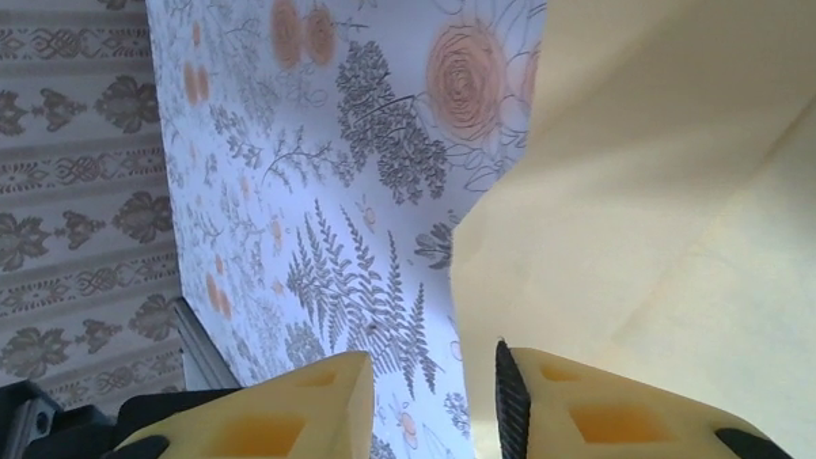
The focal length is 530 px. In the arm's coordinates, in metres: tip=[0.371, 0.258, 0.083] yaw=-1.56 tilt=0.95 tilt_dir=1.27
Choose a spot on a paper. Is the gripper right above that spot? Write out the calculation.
Paper: at (627, 171)
Spot straight below the gripper: (654, 276)
Error right in the image ≈ -0.008 m
Error up in the image ≈ 0.027 m
Image right, in the arm's axes = (cos(yaw), sin(yaw)) = (cos(-1.56), sin(-1.56)) = (0.011, -1.000)
Image up, in the arm's axes = (-sin(yaw), cos(yaw)) = (1.000, 0.011)
Move = error right × image right + error up × image up = -0.008 × (0.011, -1.000) + 0.027 × (1.000, 0.011) = (0.027, 0.008) m
New position = tip + move = (0.371, 0.258) + (0.027, 0.008) = (0.398, 0.266) m
Distance to move = √(0.027² + 0.008²) = 0.028 m
Lined up (within 0.02 m)? 0.028 ≥ 0.02, so no
